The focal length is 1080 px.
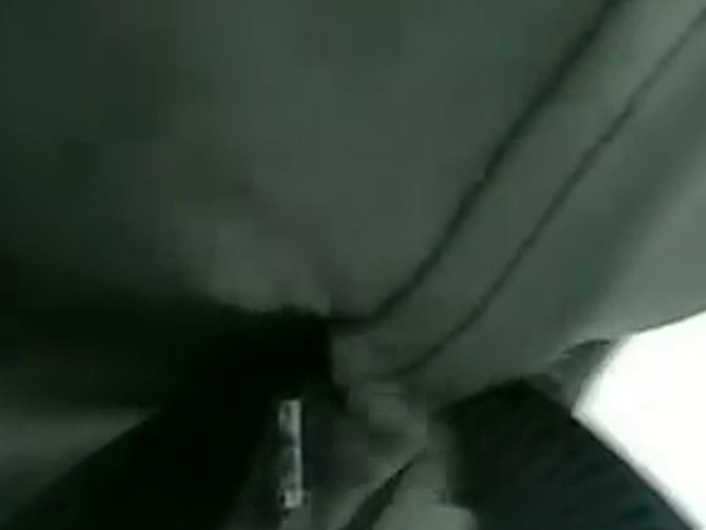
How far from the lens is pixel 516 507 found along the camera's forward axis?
10.4cm

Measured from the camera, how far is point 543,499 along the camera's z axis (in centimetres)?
10.5

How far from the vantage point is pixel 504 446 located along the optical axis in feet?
0.376

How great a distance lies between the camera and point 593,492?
10.5cm
